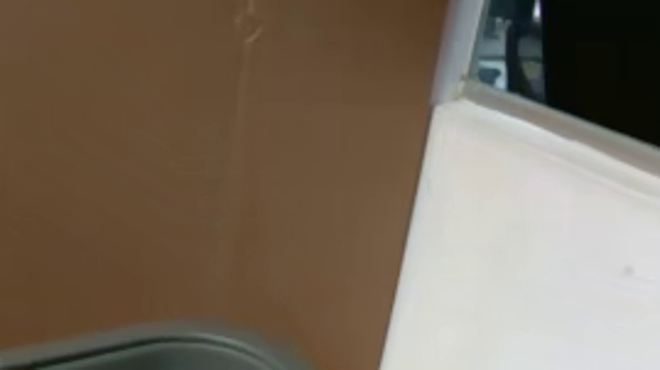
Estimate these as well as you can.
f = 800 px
Camera-to-spot at x=494, y=23 range? -> ~76 centimeters
Along the viewing direction, how far away is the spot at x=236, y=309? -> ~71 centimeters
How far off is the spot at x=224, y=187 from whoever took this picture? -> ~65 centimeters
Of the two, the spot at x=543, y=67 and the spot at x=192, y=363, which is closest to the camera? -> the spot at x=192, y=363
For this image, determine the depth of the spot at x=361, y=47. -> ~69 centimeters
How far do you reckon the spot at x=494, y=23 is from the spot at x=543, y=67? -> ~7 centimeters
Straight-line distance, the spot at x=192, y=363 to the spot at x=224, y=187? -> ~22 centimeters
